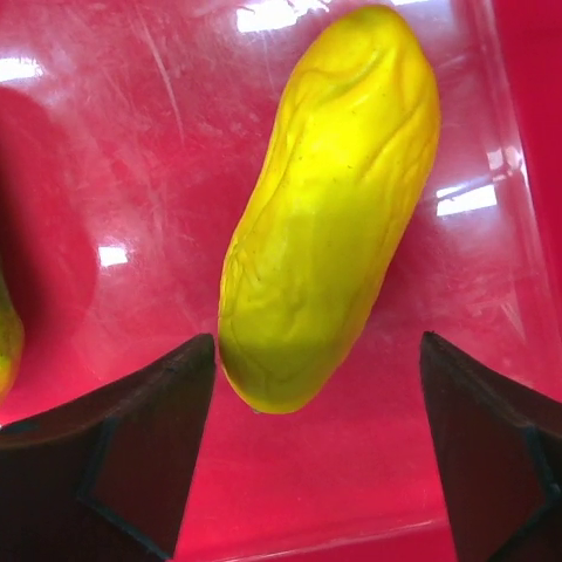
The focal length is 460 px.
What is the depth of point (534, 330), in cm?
17.4
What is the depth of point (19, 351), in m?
0.164
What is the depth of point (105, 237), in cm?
16.7
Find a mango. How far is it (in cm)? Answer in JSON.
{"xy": [353, 141], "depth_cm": 10.6}
